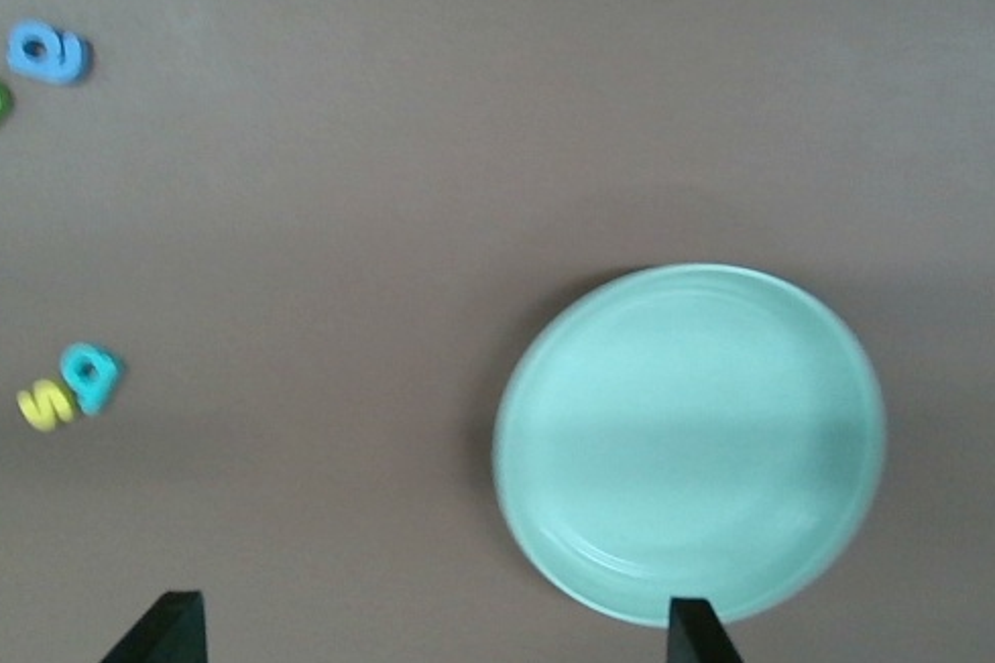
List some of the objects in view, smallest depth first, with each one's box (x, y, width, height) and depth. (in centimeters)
1. blue letter: [8, 20, 84, 65], 37.2 cm
2. yellow letter: [16, 380, 61, 53], 40.6 cm
3. blue letter: [61, 344, 61, 71], 41.1 cm
4. turquoise plate: [494, 264, 391, 362], 42.2 cm

